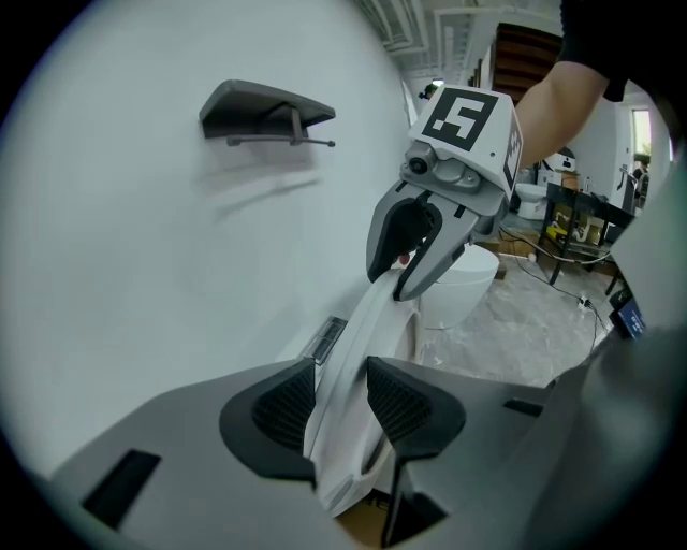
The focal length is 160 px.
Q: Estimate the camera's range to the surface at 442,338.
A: 0.893 m.
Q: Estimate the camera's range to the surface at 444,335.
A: 0.905 m.
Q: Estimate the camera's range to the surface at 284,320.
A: 0.392 m.
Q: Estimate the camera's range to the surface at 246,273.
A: 0.292 m.
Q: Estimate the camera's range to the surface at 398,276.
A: 0.146 m.
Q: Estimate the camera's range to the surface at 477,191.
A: 0.100 m.
